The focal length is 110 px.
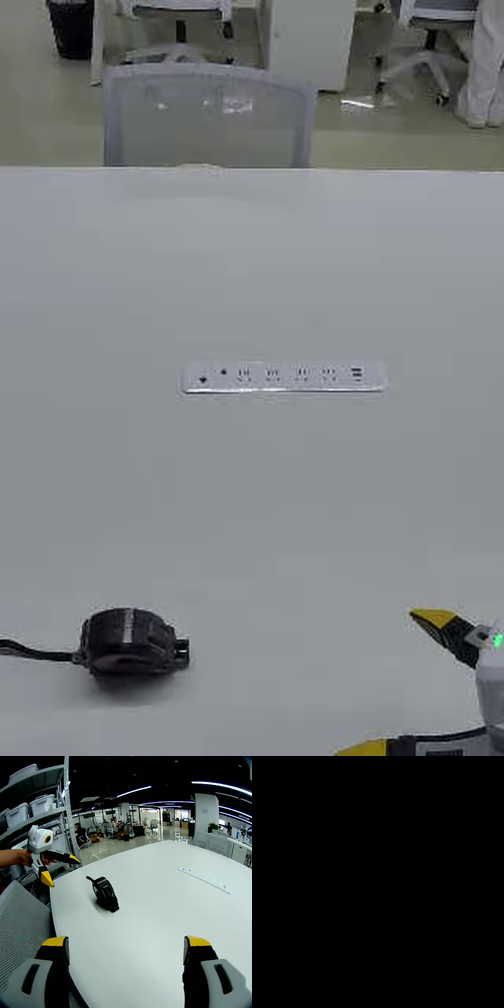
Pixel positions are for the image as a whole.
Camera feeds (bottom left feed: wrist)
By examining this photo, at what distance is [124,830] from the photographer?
15.684 ft

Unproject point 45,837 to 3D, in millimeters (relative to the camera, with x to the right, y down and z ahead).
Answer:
(-232, -132, 241)

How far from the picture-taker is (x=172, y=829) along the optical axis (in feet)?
16.697

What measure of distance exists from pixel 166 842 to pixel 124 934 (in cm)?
100.6

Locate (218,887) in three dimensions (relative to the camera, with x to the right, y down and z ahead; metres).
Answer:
(0.394, 0.022, 0.351)

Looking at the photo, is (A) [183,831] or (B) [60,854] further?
(A) [183,831]

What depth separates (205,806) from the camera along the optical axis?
313.6 cm

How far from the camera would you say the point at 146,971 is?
169 millimetres

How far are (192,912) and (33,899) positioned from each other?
0.535 metres

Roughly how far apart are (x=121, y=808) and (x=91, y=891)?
6389mm

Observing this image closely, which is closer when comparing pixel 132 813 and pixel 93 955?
pixel 93 955

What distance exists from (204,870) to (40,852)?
709 millimetres

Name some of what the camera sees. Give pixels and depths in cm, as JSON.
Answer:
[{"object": "tape measure", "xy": [105, 894], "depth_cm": 31.5}]

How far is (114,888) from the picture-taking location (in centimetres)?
42.8

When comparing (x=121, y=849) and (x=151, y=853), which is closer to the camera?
(x=151, y=853)

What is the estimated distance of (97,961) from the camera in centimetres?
19.8

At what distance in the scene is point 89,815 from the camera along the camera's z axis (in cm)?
527.1

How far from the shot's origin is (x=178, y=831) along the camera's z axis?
492.2 cm
